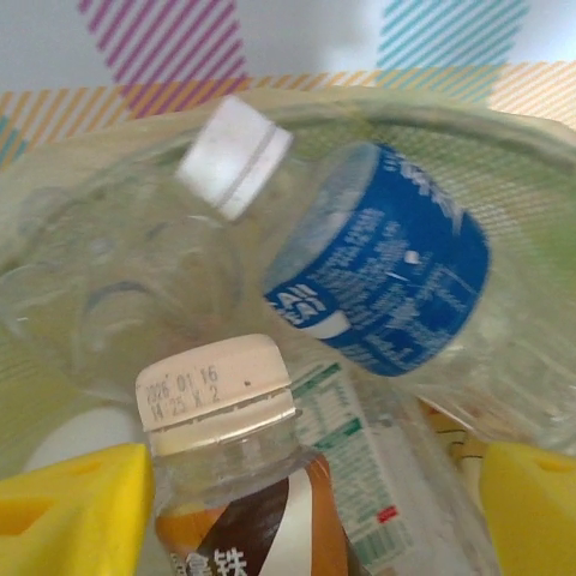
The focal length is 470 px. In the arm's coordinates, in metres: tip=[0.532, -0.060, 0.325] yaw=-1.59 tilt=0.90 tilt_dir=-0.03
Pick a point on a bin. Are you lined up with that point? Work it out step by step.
Bin: pixel (511, 120)
Going straight down, the gripper lands at: (315, 470)
Error right in the image ≈ 0.065 m
Error up in the image ≈ 0.107 m
Image right, in the arm's axes = (cos(yaw), sin(yaw)) = (cos(-1.59), sin(-1.59)) = (-0.019, -1.000)
Image up, in the arm's axes = (-sin(yaw), cos(yaw)) = (1.000, -0.019)
Move = error right · image right + error up · image up = 0.065 · (-0.019, -1.000) + 0.107 · (1.000, -0.019) = (0.106, -0.067) m
Goal = tip + move = (0.532, -0.060) + (0.106, -0.067) = (0.638, -0.127) m
Length of the move = √(0.106² + (-0.067)²) = 0.125 m
Lined up (within 0.02 m)? 0.125 ≥ 0.02, so no
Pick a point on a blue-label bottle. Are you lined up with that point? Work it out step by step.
Blue-label bottle: pixel (385, 264)
Going straight down, the gripper lands at: (315, 470)
Error right in the image ≈ 0.019 m
Error up in the image ≈ 0.052 m
Image right, in the arm's axes = (cos(yaw), sin(yaw)) = (cos(-1.59), sin(-1.59)) = (-0.019, -1.000)
Image up, in the arm's axes = (-sin(yaw), cos(yaw)) = (1.000, -0.019)
Move = error right · image right + error up · image up = 0.019 · (-0.019, -1.000) + 0.052 · (1.000, -0.019) = (0.052, -0.020) m
Goal = tip + move = (0.532, -0.060) + (0.052, -0.020) = (0.584, -0.080) m
Length of the move = √(0.052² + (-0.020)²) = 0.056 m
Lined up (within 0.02 m)? 0.056 ≥ 0.02, so no
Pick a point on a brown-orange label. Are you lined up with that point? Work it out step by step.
Brown-orange label: pixel (259, 532)
Going straight down, the gripper lands at: (315, 470)
Error right in the image ≈ -0.012 m
Error up in the image ≈ -0.011 m
Image right, in the arm's axes = (cos(yaw), sin(yaw)) = (cos(-1.59), sin(-1.59)) = (-0.019, -1.000)
Image up, in the arm's axes = (-sin(yaw), cos(yaw)) = (1.000, -0.019)
Move = error right · image right + error up · image up = -0.012 · (-0.019, -1.000) + (-0.011) · (1.000, -0.019) = (-0.011, 0.012) m
Goal = tip + move = (0.532, -0.060) + (-0.011, 0.012) = (0.521, -0.048) m
Length of the move = √((-0.011)² + 0.012²) = 0.016 m
Lined up (within 0.02 m)? 0.016 < 0.02, so yes
